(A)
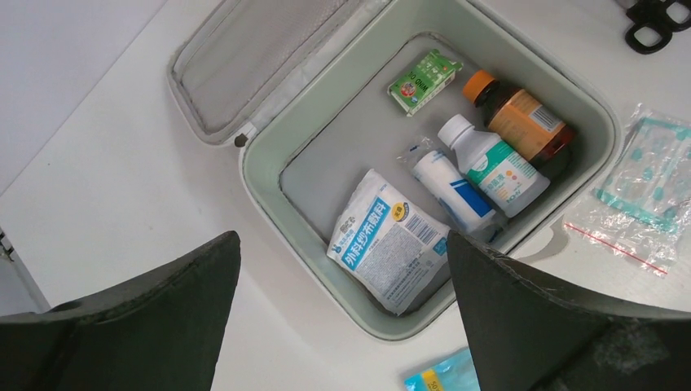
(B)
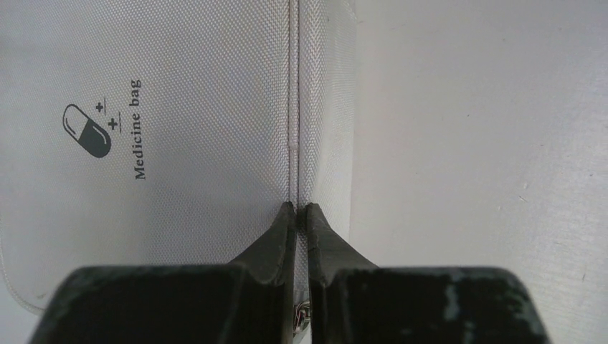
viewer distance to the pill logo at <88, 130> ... 175 mm
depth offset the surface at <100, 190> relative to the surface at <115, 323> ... 150 mm
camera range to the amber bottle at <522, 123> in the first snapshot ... 295 mm
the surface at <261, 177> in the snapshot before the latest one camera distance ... 346 mm
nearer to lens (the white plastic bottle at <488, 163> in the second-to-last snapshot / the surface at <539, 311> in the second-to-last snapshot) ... The surface at <539, 311> in the second-to-last snapshot
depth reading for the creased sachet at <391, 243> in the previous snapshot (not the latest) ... 337 mm
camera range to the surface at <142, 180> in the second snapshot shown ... 171 mm
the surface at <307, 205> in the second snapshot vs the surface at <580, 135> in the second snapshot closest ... The surface at <307, 205> in the second snapshot
